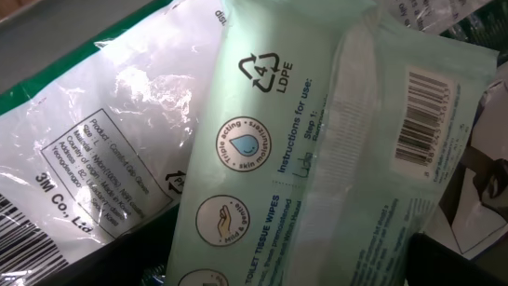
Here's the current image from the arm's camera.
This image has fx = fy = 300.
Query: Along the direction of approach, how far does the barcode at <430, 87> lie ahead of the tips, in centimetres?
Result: Roughly 1.2 cm.
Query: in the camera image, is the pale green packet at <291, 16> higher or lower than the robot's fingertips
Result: Higher.
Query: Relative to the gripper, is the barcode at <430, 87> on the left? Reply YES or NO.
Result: NO.
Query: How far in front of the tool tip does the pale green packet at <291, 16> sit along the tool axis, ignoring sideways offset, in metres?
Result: Roughly 0.014 m.
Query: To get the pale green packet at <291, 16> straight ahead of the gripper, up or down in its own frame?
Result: Up.
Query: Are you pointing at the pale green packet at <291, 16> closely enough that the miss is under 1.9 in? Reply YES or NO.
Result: NO.
